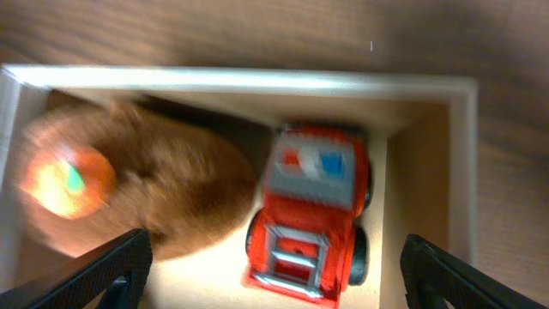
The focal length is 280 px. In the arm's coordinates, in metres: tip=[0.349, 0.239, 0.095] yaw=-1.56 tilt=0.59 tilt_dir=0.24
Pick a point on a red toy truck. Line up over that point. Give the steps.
Red toy truck: pixel (305, 241)
Where the gripper would land: (286, 235)
Offset right in the image: about 0.010 m
Offset up in the image: about -0.003 m
Image right, in the arm's axes = (cos(yaw), sin(yaw)) = (cos(-1.56), sin(-1.56)) = (0.011, -1.000)
Image up, in the arm's axes = (-sin(yaw), cos(yaw)) = (1.000, 0.011)
Move = offset right * image right + offset up * image up = 0.010 * (0.011, -1.000) + (-0.003) * (1.000, 0.011) = (-0.003, -0.010) m
Target = tip + move = (0.349, 0.239) + (-0.003, -0.010) = (0.346, 0.229) m
Distance to move = sqrt((-0.003)^2 + (-0.010)^2) = 0.010 m
Already lined up (within 0.02 m)? 0.010 < 0.02, so yes
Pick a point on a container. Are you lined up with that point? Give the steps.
Container: pixel (413, 110)
Where the gripper would land: (286, 235)
Offset right in the image: about 0.059 m
Offset up in the image: about 0.057 m
Image right, in the arm's axes = (cos(yaw), sin(yaw)) = (cos(-1.56), sin(-1.56)) = (0.011, -1.000)
Image up, in the arm's axes = (-sin(yaw), cos(yaw)) = (1.000, 0.011)
Move = offset right * image right + offset up * image up = 0.059 * (0.011, -1.000) + 0.057 * (1.000, 0.011) = (0.058, -0.058) m
Target = tip + move = (0.349, 0.239) + (0.058, -0.058) = (0.407, 0.181) m
Distance to move = sqrt(0.058^2 + (-0.058)^2) = 0.082 m
Lined up (within 0.02 m)? 0.082 >= 0.02, so no
